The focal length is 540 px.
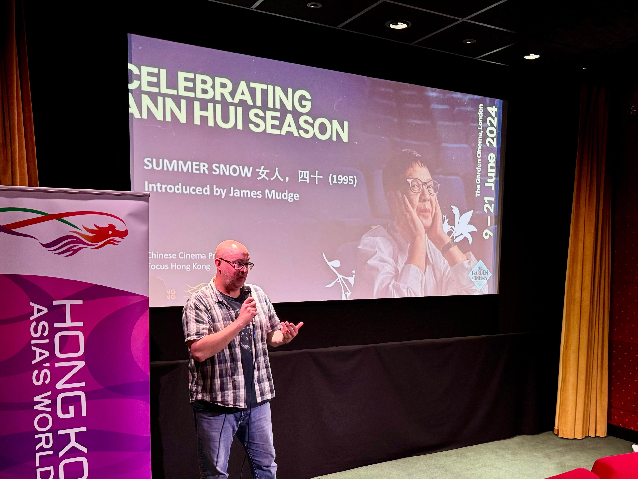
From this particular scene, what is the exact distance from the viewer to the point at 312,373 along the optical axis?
3541mm

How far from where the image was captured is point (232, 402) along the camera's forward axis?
247 cm

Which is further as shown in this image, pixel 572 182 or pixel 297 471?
pixel 572 182

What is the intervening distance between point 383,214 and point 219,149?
127cm

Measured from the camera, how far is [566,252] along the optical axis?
4.71 metres

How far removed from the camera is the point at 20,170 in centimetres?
271

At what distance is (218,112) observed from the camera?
333 cm

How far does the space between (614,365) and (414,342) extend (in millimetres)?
1921

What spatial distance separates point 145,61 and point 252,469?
90.7 inches

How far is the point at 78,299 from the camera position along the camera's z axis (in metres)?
2.24

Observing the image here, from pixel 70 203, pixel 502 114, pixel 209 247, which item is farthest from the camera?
pixel 502 114

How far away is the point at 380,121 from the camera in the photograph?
12.8 ft

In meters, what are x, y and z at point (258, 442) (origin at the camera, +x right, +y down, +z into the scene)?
(-0.29, 0.98, 2.59)

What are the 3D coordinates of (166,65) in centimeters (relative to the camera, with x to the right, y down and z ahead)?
(-90, -102, 316)

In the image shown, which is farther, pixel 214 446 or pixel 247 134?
pixel 247 134

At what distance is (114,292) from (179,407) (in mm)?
1109

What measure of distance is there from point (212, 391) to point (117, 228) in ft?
2.78

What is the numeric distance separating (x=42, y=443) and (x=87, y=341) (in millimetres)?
427

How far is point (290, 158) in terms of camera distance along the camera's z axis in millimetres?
3557

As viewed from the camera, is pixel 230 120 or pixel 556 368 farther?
pixel 556 368

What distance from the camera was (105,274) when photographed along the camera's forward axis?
2.31m

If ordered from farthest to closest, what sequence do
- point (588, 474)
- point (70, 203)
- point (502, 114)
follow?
point (502, 114) > point (70, 203) > point (588, 474)

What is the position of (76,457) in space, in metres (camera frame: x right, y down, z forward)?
(-1.00, 0.90, 2.22)
